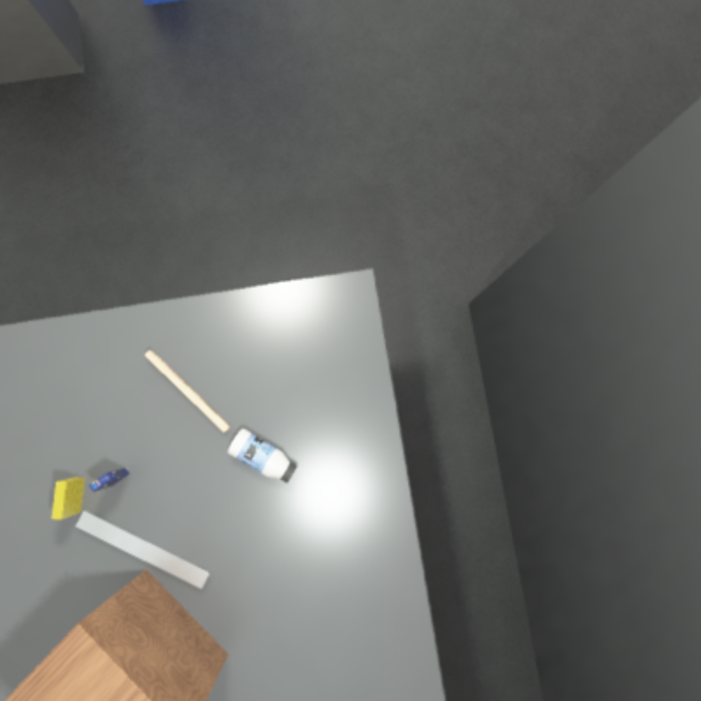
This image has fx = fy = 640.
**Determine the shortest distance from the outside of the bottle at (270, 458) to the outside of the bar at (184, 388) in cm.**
2.1

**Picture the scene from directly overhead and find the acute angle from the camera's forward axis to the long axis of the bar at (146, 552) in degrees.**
67

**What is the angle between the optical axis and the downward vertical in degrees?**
5

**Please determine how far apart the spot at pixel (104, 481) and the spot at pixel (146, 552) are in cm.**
14.0

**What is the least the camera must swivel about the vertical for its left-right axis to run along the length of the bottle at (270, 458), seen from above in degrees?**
30

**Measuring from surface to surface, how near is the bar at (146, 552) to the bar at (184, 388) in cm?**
19.8

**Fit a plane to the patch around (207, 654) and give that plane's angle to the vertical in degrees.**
0

